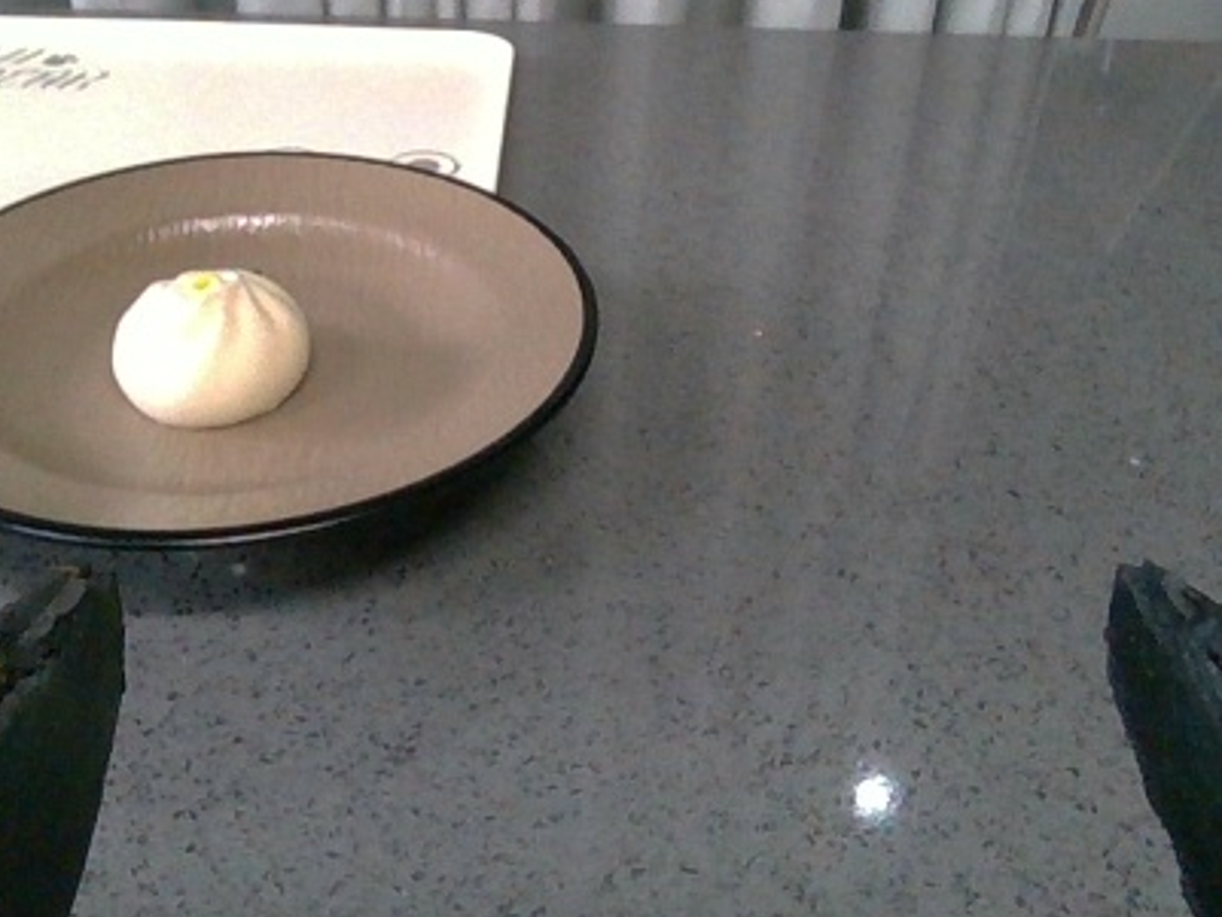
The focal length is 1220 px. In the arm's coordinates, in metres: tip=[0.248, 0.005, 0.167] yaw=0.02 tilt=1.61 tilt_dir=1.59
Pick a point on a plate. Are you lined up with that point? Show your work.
Plate: pixel (431, 342)
Going straight down, the gripper lands: below the image
Error right in the image ≈ -0.030 m
Error up in the image ≈ 0.269 m
Image right, in the arm's axes = (cos(yaw), sin(yaw)) = (cos(0.02), sin(0.02)) = (1.000, 0.020)
Image up, in the arm's axes = (-sin(yaw), cos(yaw)) = (-0.020, 1.000)
Move = error right × image right + error up × image up = -0.030 × (1.000, 0.020) + 0.269 × (-0.020, 1.000) = (-0.035, 0.268) m
Target = tip + move = (0.248, 0.005) + (-0.035, 0.268) = (0.213, 0.273) m
Length of the move = √((-0.035)² + 0.268²) = 0.270 m
Lined up (within 0.02 m)? 0.270 ≥ 0.02, so no
